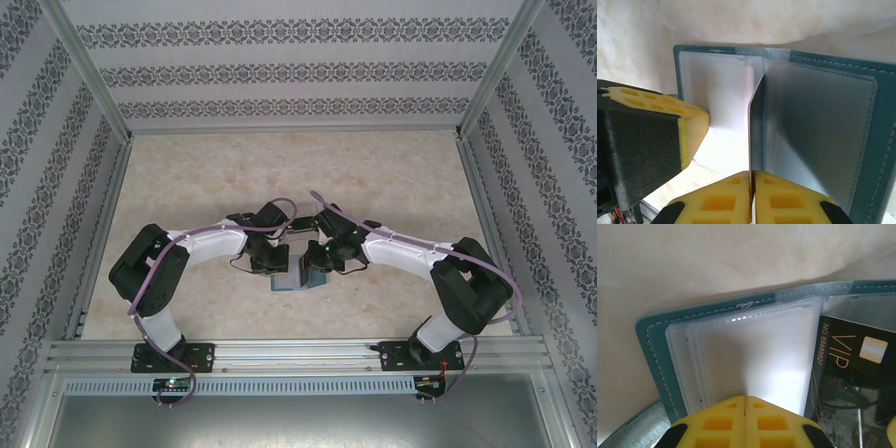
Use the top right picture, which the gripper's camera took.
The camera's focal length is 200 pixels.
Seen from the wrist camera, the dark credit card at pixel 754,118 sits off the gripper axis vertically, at 0.020 m up.
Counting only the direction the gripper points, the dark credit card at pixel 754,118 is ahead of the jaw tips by 0.023 m.
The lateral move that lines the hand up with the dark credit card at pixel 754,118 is 0.001 m right.
